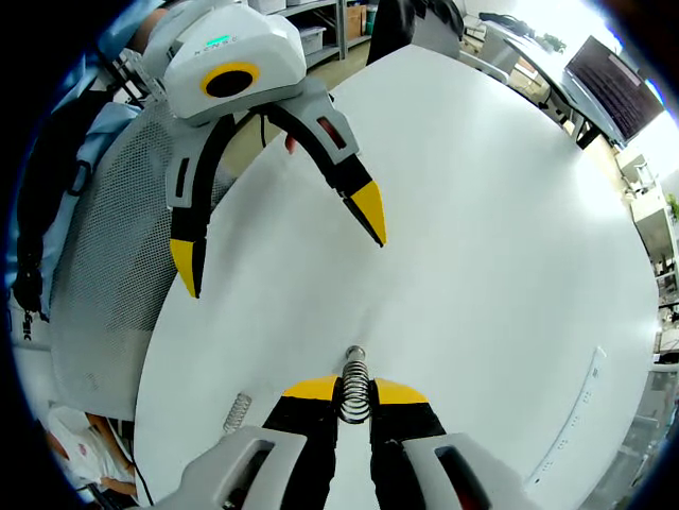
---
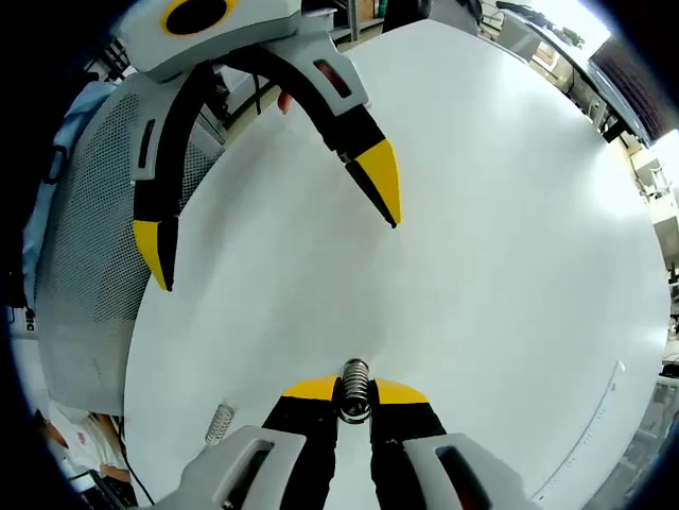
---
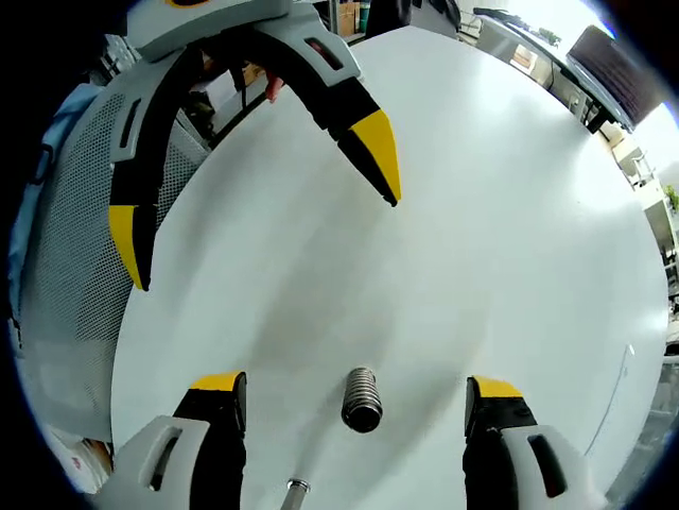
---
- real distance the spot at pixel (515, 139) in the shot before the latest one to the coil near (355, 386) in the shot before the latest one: 28.0 cm.
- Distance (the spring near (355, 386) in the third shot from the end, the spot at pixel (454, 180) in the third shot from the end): 23.8 cm.
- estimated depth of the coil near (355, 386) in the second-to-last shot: 10.1 cm.
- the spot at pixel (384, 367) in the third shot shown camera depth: 13.0 cm.
